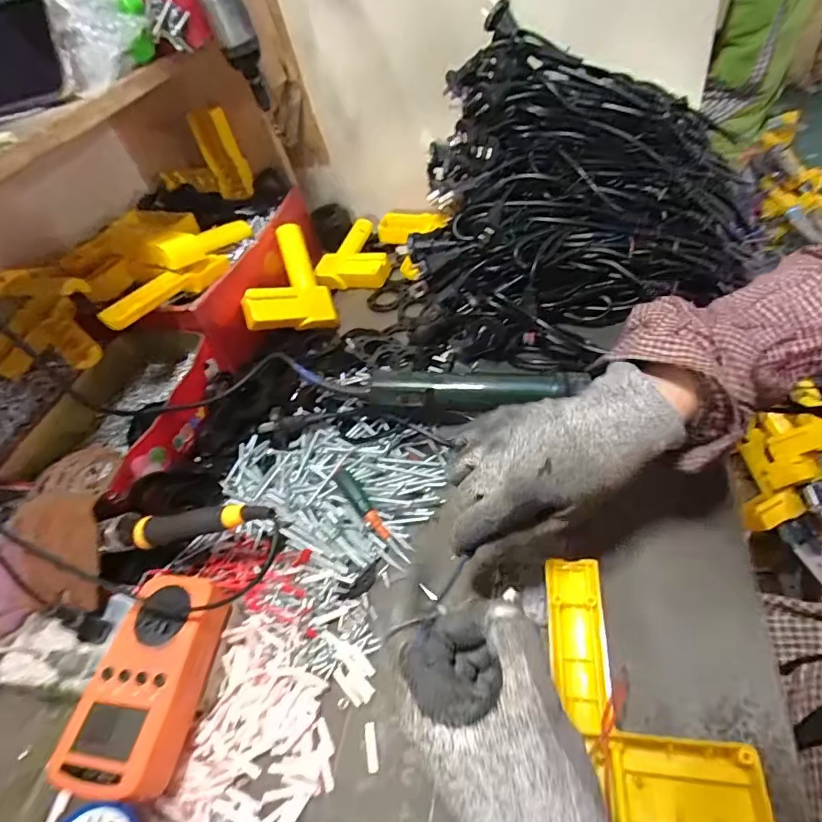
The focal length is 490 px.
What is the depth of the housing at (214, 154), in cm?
70.0
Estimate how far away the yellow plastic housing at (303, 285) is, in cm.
62.8
